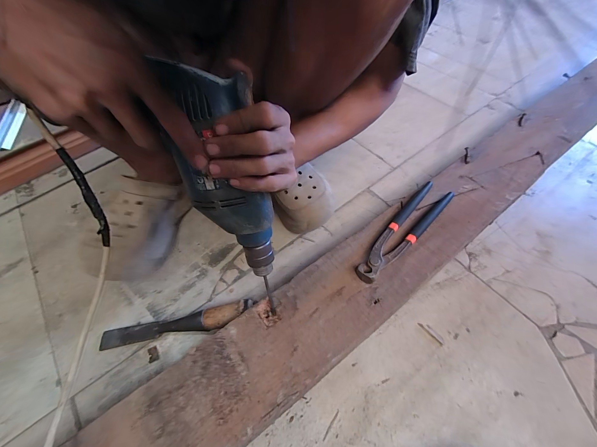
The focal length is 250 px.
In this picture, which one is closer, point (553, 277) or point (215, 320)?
point (215, 320)

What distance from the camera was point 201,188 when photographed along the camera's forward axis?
22.4cm

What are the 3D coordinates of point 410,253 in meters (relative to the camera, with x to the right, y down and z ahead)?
(0.168, 0.045, 0.377)

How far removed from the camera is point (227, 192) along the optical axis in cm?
22.6

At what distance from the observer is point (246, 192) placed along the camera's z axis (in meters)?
0.230

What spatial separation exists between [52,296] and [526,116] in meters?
0.984

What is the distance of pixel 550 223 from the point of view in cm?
49.5

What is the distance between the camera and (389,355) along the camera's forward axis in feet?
1.242

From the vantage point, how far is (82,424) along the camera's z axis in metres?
0.341

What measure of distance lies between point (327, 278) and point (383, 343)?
14.1 cm

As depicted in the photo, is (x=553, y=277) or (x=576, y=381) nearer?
(x=576, y=381)

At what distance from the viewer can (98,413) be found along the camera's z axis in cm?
34.8

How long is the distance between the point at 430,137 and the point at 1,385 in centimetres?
94.1

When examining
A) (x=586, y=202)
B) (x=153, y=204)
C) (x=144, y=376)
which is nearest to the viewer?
(x=144, y=376)

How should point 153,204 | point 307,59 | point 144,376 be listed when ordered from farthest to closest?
point 153,204
point 144,376
point 307,59

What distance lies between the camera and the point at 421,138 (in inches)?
25.32

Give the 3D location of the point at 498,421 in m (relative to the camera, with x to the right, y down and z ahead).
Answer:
(0.268, 0.265, 0.337)

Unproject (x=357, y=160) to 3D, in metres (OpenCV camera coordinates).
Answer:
(0.144, -0.153, 0.613)

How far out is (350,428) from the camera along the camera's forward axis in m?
0.335

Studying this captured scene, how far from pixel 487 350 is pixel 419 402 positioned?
0.134 metres

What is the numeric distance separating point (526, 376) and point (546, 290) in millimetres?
160

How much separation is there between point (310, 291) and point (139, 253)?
0.896ft

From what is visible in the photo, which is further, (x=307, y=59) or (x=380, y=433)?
(x=380, y=433)
